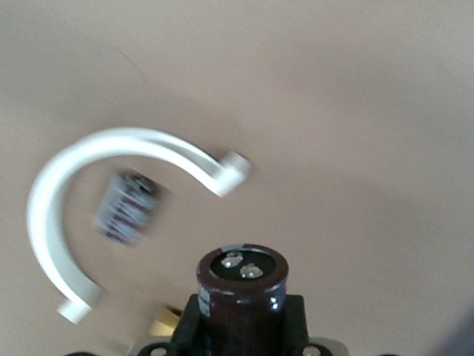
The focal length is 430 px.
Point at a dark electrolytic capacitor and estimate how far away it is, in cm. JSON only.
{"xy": [129, 203], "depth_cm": 30.3}
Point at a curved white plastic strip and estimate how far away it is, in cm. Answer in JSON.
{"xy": [220, 177], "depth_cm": 29.8}
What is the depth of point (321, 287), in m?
0.36
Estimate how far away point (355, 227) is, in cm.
33.4
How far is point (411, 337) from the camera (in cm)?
37.2
